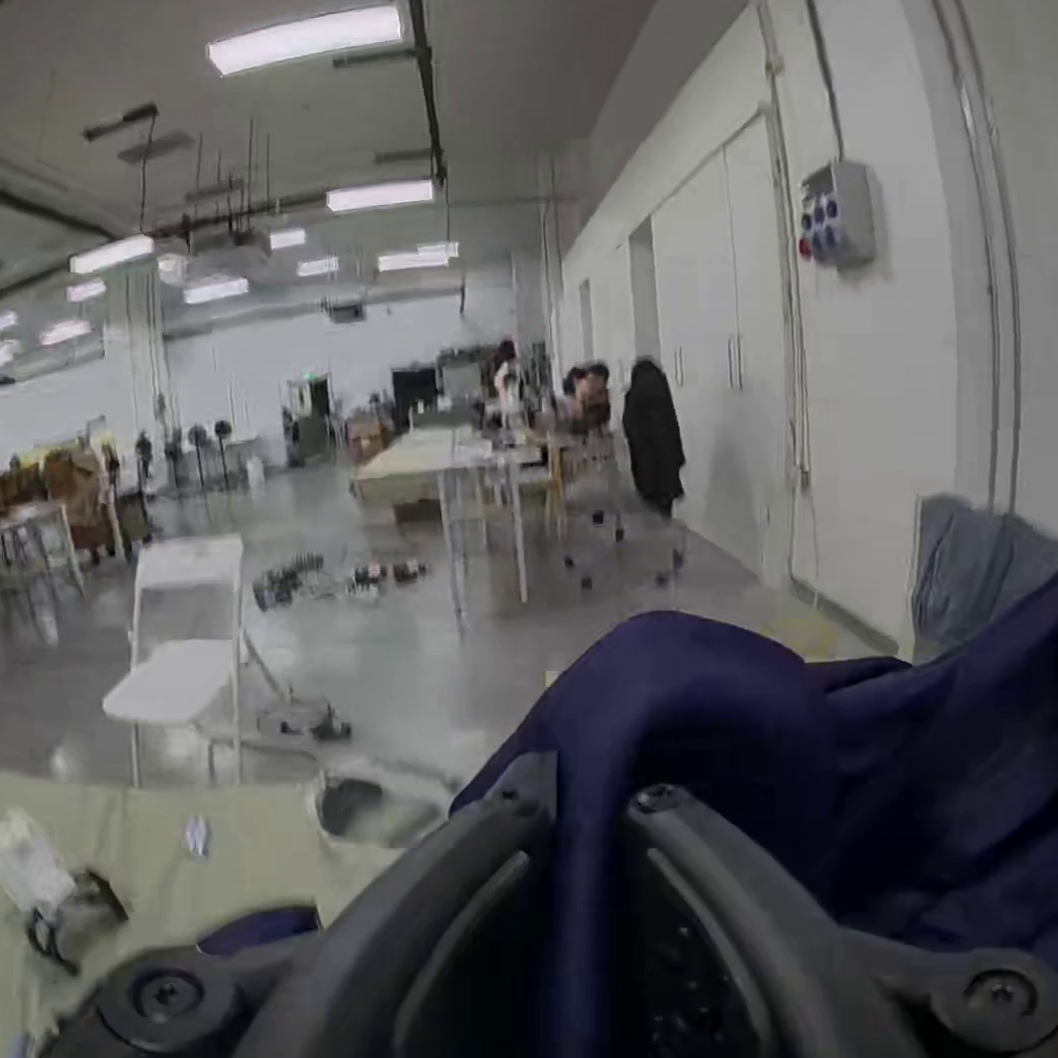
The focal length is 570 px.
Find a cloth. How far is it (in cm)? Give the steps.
Position in the image: (653, 431)
Endpoints: (639, 359), (665, 514)
Apparent size = √((665 - 639)² + (514 - 359)²) = 157 px
Actual size ≈ 80.7 cm
Depth = focal length · actual size / apparent size = 570 · 80.7 / 157 = 293.0 cm
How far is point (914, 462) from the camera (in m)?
1.72
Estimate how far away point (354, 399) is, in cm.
549.5
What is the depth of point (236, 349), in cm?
511.9
